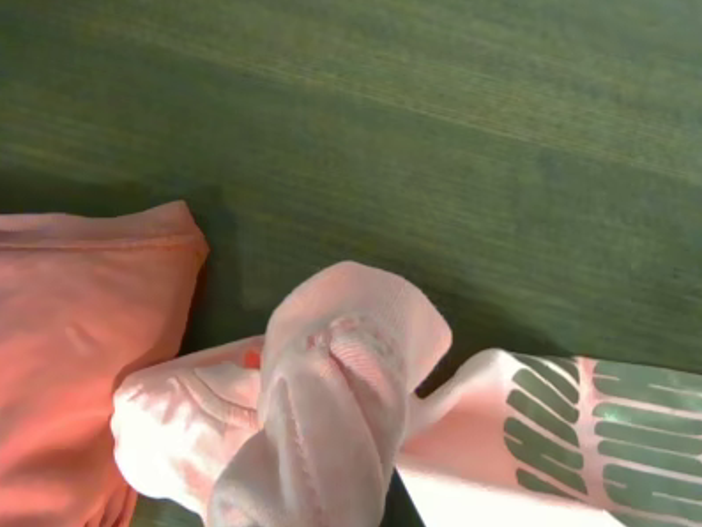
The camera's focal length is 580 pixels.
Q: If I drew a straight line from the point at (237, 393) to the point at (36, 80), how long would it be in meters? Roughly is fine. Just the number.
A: 0.22
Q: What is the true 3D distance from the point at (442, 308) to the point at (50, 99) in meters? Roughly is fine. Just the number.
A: 0.25
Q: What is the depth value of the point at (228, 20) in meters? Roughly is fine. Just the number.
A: 0.33
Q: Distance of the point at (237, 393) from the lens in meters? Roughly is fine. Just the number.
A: 0.25
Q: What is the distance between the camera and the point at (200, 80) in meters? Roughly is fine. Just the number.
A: 0.33
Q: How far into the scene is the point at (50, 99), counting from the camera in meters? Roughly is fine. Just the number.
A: 0.32
